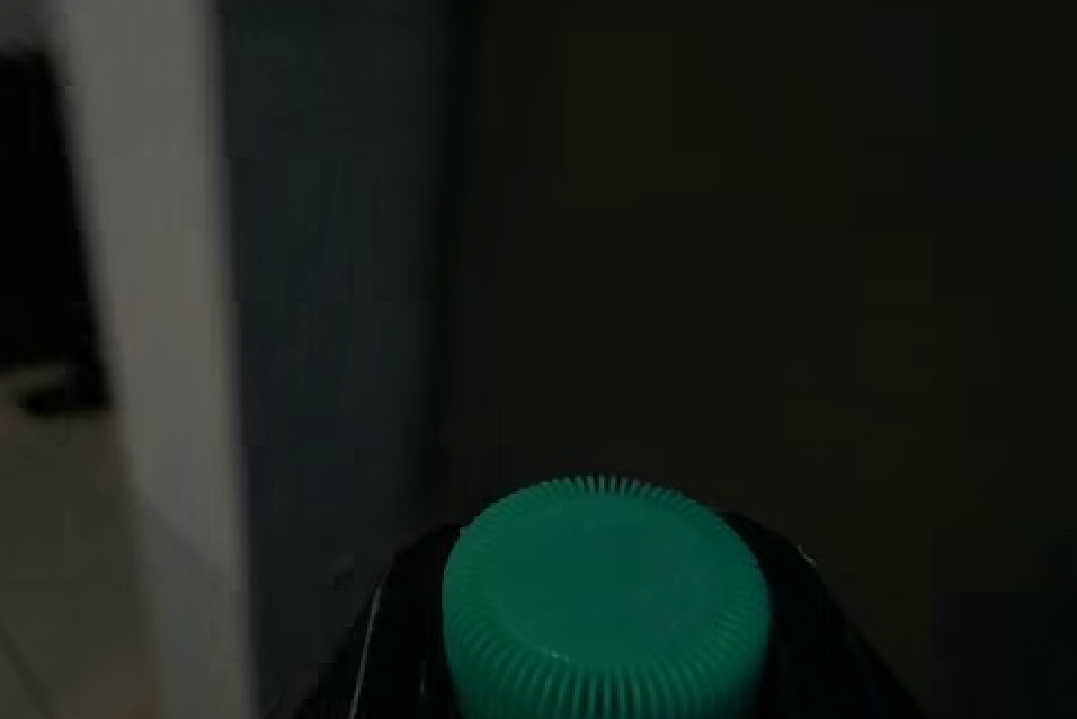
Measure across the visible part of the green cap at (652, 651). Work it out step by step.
True span: about 2.6 cm
Opposite edges: (447, 651), (764, 651)
Apparent span = 764 - 447 = 317 px
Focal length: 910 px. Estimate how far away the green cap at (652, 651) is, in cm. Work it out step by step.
Depth = focal length * true span / apparent span = 910 * 2.6 / 317 = 7.5 cm
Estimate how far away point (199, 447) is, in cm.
52.7
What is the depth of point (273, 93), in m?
0.410
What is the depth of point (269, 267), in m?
0.453
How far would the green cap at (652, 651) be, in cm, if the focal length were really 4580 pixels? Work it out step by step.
Depth = focal length * true span / apparent span = 4580 * 2.6 / 317 = 37.6 cm
